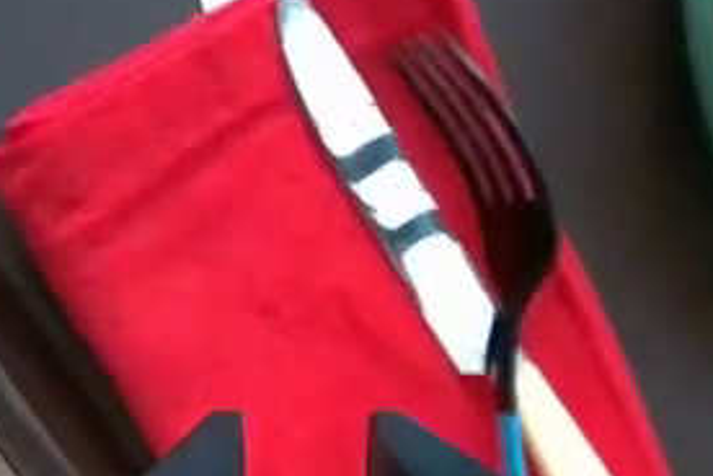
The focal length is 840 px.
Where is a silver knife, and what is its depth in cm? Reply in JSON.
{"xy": [362, 143], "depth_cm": 20.0}
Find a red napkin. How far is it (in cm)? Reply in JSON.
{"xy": [236, 298], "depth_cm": 19.4}
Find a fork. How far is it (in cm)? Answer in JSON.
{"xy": [466, 104], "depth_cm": 20.5}
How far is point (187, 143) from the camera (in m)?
0.188
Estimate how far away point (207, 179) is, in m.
0.190
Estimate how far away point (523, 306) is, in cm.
21.4
